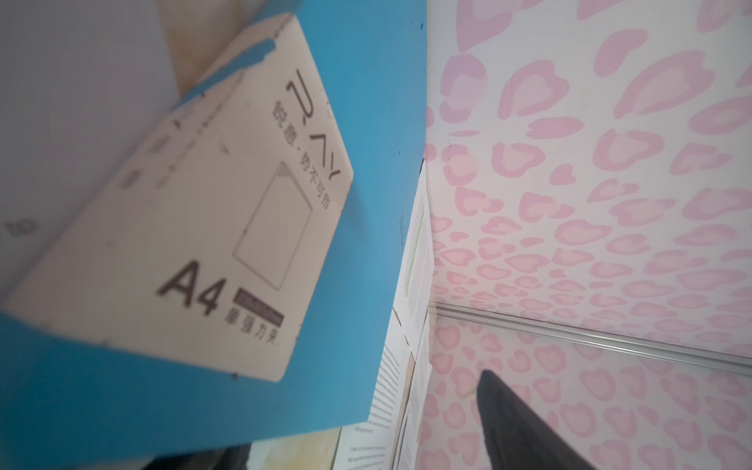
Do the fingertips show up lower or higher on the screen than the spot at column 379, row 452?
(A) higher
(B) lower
A
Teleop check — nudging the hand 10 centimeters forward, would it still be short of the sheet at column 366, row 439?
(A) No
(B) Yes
A
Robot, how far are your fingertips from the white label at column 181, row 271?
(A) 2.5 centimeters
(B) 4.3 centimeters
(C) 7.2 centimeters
C
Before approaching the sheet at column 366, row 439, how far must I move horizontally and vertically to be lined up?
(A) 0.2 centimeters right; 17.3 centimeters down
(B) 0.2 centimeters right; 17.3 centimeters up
A
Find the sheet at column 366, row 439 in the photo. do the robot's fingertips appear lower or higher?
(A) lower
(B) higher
B
